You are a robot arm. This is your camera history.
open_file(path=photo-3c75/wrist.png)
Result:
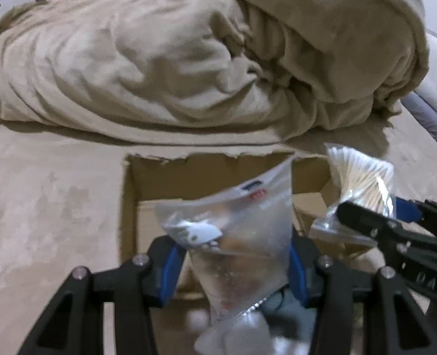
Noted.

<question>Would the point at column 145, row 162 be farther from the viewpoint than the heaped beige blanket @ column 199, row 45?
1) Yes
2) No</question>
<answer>2)</answer>
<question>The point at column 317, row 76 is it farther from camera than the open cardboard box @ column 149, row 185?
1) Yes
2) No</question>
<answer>1)</answer>
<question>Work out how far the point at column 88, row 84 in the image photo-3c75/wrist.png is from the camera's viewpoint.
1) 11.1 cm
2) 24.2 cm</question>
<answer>2)</answer>
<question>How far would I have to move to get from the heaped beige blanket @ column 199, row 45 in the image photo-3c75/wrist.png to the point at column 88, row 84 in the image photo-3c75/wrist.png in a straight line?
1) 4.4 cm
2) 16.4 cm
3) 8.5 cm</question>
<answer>2)</answer>
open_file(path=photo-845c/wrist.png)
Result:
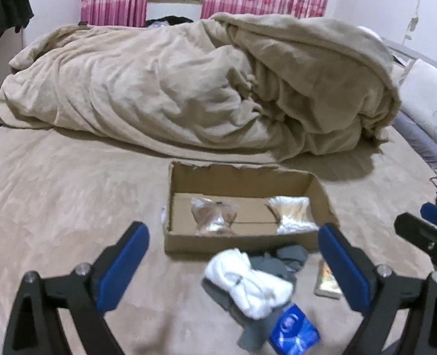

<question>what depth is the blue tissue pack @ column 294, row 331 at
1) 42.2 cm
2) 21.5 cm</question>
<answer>2)</answer>
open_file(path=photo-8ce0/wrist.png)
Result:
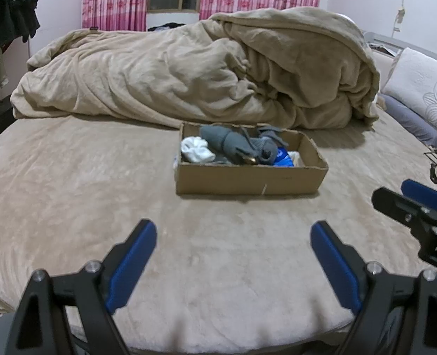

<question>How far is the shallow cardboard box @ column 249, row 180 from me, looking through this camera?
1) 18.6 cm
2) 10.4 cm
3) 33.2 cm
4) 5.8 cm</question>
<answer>3)</answer>
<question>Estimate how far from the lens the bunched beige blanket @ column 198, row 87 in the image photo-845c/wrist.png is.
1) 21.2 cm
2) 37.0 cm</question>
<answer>2)</answer>
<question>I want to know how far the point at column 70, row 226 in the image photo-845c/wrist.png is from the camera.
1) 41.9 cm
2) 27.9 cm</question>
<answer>2)</answer>
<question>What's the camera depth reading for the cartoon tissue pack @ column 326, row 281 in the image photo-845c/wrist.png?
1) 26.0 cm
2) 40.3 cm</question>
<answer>1)</answer>
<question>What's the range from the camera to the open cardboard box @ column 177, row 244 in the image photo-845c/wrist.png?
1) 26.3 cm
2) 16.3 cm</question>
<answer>1)</answer>
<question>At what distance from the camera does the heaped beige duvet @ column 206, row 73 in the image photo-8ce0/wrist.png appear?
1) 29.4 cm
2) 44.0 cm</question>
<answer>2)</answer>
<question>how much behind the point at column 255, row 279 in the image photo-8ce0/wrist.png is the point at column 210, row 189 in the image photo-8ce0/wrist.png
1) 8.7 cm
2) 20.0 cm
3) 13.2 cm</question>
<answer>1)</answer>
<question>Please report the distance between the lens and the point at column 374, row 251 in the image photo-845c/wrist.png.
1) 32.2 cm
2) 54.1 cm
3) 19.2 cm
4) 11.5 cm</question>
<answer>1)</answer>
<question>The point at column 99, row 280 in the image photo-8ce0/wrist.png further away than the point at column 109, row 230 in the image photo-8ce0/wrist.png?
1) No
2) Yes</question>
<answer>1)</answer>
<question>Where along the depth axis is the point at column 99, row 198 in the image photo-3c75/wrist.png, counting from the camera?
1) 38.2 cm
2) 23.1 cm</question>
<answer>2)</answer>
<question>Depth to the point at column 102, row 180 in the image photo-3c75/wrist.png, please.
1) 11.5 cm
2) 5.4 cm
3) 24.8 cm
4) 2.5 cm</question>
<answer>3)</answer>
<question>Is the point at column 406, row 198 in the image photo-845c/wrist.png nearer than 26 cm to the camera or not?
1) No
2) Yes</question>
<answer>1)</answer>
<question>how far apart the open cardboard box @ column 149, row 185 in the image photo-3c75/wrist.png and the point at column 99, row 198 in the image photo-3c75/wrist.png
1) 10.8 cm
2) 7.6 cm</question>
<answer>2)</answer>
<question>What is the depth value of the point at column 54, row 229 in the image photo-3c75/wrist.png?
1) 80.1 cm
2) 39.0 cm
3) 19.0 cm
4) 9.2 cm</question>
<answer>3)</answer>
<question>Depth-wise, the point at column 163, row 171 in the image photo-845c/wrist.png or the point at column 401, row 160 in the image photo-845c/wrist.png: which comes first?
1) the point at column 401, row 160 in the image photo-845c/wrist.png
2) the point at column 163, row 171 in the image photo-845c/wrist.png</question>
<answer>2)</answer>
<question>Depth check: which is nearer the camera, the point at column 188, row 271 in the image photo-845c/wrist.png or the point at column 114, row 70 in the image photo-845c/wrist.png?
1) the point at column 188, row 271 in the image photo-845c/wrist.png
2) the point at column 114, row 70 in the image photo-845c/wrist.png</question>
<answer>1)</answer>
